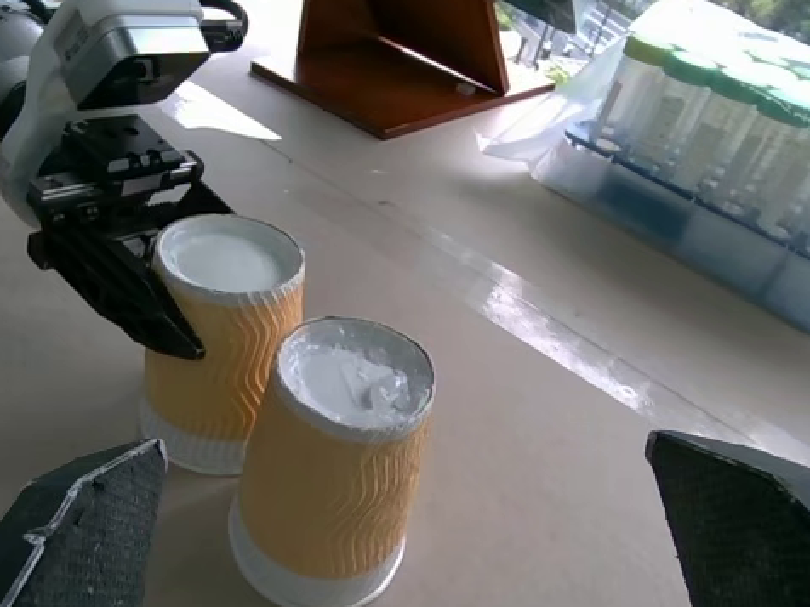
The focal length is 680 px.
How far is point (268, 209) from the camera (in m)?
0.486
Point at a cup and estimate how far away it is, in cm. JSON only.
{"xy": [228, 269], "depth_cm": 26.5}
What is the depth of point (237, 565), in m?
0.269
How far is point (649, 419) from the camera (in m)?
0.399
